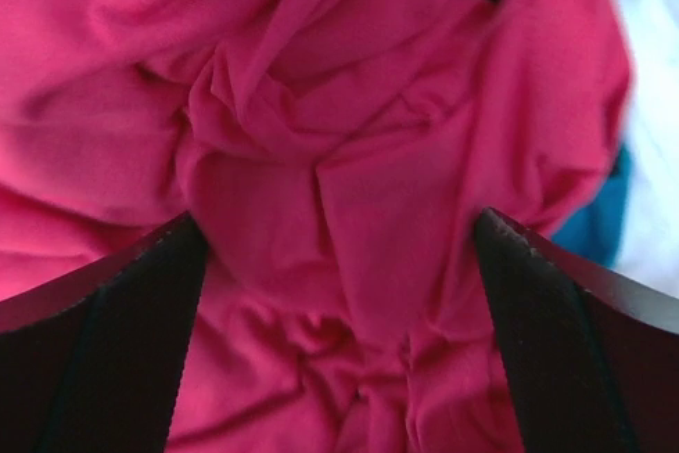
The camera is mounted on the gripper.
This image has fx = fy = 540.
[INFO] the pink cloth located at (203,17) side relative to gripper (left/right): left
